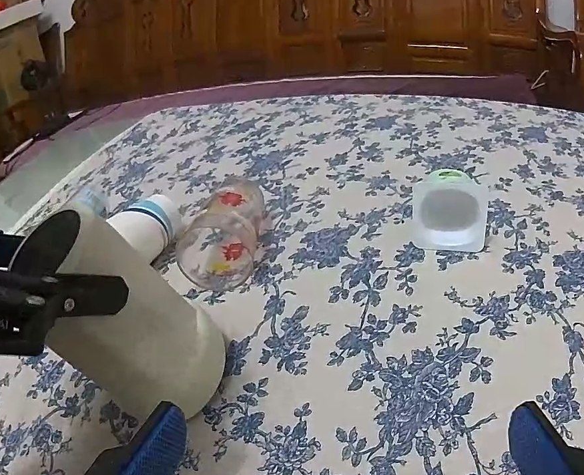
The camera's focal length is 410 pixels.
Which is further into the scene, point (128,149) or point (503,300)? Format: JSON -> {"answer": "point (128,149)"}
Distance of point (313,39) from camera < 2.7 metres? Format: JSON -> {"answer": true}
Which is the more faraway one, point (524,157) or point (159,106)? Format: JSON -> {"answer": "point (159,106)"}
how far point (503,300) from point (524,157)
Use metres. Round it. Format: JSON -> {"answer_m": 0.27}
Find the depth of point (119,433). Use metres. Round it. Format: JSON -> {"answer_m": 0.25}
So how far away from us is point (130,81) in this picture in metres? Round it. Format: JSON -> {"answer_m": 1.71}
Measure the straight-line distance from point (130,81) to point (128,149). Use metres. Round it. Format: JSON -> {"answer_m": 1.21}
Give an estimate of the distance between point (119,433) and point (159,106). Use metres. Round it. Format: JSON -> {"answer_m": 1.40}
